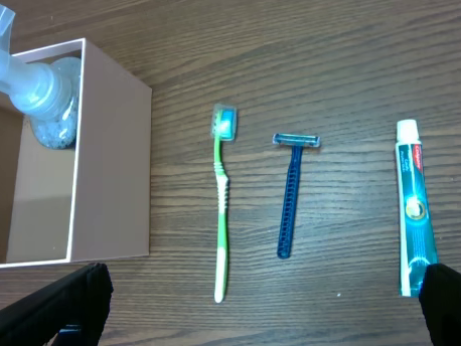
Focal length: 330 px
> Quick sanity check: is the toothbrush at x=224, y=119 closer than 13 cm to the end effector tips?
no
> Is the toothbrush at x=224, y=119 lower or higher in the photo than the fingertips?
higher
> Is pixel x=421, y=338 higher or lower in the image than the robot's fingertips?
lower
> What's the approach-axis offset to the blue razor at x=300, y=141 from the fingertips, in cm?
21.4
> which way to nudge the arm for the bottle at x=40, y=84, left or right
left
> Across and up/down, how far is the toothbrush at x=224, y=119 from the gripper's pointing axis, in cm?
left 3.8; down 2.5
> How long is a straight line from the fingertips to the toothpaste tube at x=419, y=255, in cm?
21.1
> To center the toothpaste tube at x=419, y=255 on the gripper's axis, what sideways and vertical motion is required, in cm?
right 12.5; down 10.3
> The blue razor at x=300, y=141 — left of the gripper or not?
no
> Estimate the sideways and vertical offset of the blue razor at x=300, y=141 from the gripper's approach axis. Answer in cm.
right 3.5; down 3.6
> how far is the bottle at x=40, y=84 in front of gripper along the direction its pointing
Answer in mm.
173
